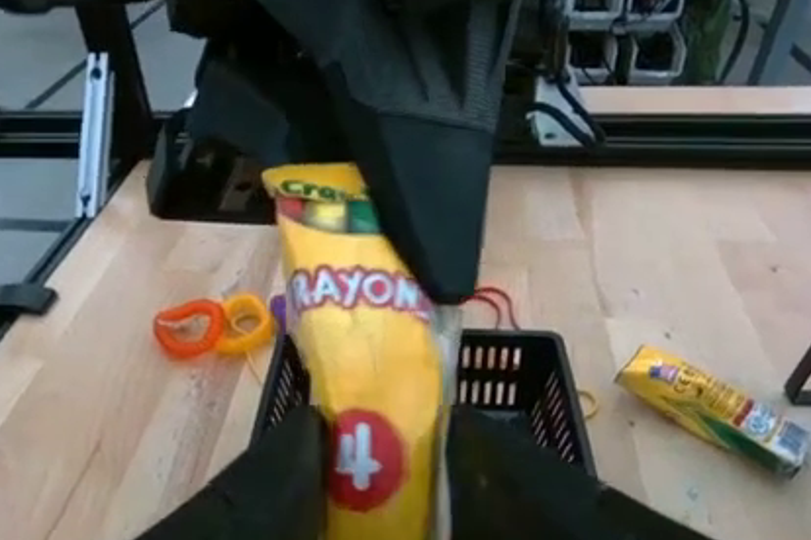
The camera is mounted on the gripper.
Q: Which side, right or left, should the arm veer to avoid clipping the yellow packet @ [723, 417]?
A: left
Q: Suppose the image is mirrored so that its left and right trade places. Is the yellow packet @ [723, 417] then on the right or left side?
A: left
